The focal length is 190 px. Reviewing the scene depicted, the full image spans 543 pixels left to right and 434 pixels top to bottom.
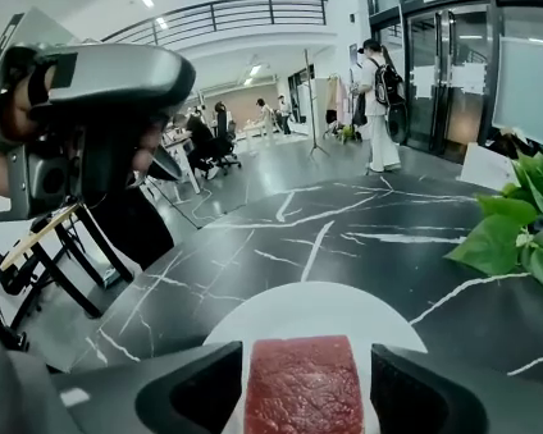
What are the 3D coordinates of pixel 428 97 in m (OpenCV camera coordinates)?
(2.547, -2.207, 2.481)

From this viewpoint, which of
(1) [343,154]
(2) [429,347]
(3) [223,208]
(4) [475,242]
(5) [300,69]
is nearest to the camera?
(2) [429,347]

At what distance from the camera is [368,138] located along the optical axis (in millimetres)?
4247

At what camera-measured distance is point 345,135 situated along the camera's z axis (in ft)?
14.331

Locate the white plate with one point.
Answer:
(316, 305)

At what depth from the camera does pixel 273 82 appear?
246.54 inches

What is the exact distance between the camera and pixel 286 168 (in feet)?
10.440

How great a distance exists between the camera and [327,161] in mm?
3093

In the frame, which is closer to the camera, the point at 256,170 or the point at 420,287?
the point at 420,287

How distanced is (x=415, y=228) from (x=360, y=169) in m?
2.690

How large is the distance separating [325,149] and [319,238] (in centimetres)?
409.7

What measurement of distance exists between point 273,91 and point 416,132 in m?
4.893

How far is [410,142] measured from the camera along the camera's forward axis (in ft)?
10.496

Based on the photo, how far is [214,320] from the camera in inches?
6.35

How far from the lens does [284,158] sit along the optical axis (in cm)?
376.5

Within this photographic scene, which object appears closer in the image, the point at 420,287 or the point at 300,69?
the point at 420,287

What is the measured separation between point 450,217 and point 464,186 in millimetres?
152

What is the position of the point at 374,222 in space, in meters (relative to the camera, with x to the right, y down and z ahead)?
(0.134, 0.004, 0.230)
